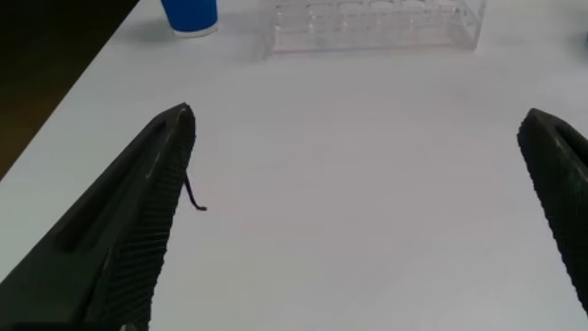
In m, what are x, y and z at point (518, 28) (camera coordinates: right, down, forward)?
(0.267, -0.162, 0.479)

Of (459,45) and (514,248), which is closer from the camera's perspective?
(514,248)

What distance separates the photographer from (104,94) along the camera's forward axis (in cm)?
44.2

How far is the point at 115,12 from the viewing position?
241.0 cm

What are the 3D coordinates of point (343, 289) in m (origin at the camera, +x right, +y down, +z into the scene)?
(0.031, 0.077, 0.270)

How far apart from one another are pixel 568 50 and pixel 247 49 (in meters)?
0.357

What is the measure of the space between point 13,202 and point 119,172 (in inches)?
12.41

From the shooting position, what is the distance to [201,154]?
0.366m

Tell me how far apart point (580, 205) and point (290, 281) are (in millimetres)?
210

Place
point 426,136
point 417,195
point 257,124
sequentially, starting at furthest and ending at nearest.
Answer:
point 257,124, point 426,136, point 417,195

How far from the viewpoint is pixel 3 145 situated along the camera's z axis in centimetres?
167.0

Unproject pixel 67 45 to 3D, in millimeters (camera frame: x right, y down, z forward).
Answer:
(-1151, -614, 2187)

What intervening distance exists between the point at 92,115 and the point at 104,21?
2227mm

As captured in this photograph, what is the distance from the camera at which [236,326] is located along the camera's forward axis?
26.0 centimetres

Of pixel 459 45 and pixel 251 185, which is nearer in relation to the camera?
pixel 251 185

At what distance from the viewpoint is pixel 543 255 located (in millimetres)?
272

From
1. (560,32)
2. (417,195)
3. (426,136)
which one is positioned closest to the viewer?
(417,195)

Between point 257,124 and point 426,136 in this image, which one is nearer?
point 426,136

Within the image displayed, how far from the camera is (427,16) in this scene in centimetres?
44.1

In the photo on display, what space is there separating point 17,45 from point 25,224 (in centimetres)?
235.4

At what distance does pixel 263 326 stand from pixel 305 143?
0.159 m

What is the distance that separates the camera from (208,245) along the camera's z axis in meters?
0.301

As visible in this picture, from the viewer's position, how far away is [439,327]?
0.812 ft
